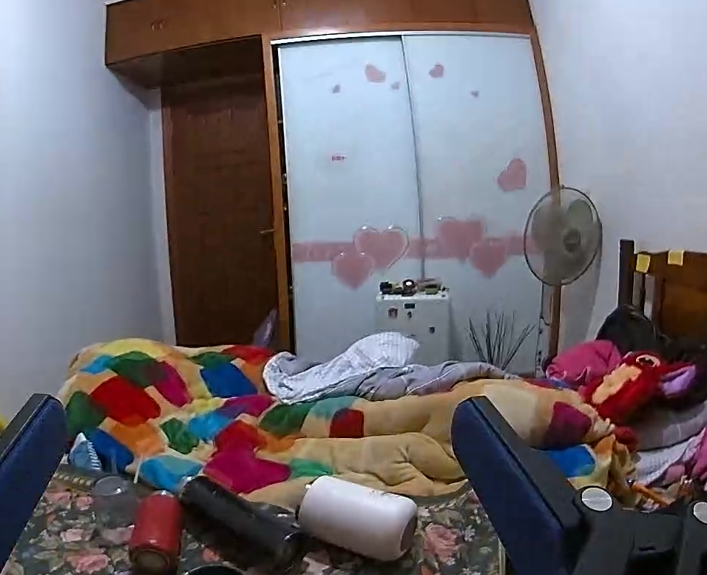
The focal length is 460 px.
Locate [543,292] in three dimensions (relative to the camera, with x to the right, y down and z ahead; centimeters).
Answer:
(92.5, 3.0, 207.1)

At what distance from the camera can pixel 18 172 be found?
1.548 metres

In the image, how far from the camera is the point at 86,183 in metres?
2.129

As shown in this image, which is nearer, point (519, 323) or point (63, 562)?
point (63, 562)

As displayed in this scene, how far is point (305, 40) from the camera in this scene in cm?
225.7

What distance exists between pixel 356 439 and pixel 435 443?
0.175m

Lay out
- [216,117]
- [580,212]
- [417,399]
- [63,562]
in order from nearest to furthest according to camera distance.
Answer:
[63,562], [417,399], [580,212], [216,117]

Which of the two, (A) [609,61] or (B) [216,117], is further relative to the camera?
(B) [216,117]

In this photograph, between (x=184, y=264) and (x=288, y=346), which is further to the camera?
(x=184, y=264)

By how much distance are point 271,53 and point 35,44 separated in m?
1.261

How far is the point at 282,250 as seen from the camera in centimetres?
240.0

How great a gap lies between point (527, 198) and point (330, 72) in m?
1.266

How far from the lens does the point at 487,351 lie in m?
2.439

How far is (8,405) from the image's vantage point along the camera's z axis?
1444mm

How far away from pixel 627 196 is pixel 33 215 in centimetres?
258.4

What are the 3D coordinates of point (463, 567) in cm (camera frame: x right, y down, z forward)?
(16.6, 36.8, 52.0)

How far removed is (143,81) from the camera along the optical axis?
267.5 cm

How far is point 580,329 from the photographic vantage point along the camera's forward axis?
84.64 inches

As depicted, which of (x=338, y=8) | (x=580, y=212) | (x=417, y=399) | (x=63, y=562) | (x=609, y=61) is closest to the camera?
(x=63, y=562)

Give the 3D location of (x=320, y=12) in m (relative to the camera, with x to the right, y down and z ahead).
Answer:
(-0.115, -1.517, 2.220)

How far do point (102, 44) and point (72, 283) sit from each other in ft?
4.913

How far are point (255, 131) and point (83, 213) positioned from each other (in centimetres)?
131.7

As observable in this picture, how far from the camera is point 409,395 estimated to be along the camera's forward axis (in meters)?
1.019
